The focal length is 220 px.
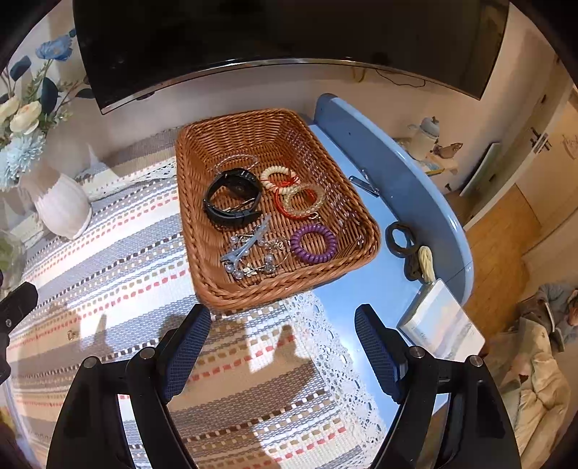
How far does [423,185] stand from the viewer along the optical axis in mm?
240

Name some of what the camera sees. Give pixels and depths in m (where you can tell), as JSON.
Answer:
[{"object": "blue table", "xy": [361, 289], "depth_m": 0.253}, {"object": "black watch", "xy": [231, 202], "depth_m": 0.281}, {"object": "dark hair tie", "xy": [399, 240]}, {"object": "wicker basket", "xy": [202, 285], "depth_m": 0.180}, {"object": "purple coil band", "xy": [313, 244]}]

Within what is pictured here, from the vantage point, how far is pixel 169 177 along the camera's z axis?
0.320 metres

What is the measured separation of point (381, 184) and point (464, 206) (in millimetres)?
1697

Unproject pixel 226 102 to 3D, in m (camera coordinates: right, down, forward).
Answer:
(-0.108, -0.267, 0.343)

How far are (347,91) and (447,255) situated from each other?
0.412 meters

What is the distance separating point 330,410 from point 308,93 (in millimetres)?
536

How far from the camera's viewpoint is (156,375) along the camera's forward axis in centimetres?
6.2

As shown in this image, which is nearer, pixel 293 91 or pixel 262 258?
pixel 262 258

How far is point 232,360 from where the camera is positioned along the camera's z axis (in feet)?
0.684

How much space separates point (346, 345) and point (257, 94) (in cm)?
43.8

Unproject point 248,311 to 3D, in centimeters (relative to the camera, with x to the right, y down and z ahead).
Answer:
(-4.0, 7.1, 23.5)

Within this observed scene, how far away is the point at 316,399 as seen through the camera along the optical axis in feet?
0.629

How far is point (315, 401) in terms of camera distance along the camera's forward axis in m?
0.191

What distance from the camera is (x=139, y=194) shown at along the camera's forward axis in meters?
0.306

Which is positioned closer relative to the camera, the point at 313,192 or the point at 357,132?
the point at 313,192

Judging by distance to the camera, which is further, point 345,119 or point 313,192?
point 345,119

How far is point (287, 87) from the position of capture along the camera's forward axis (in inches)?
14.11
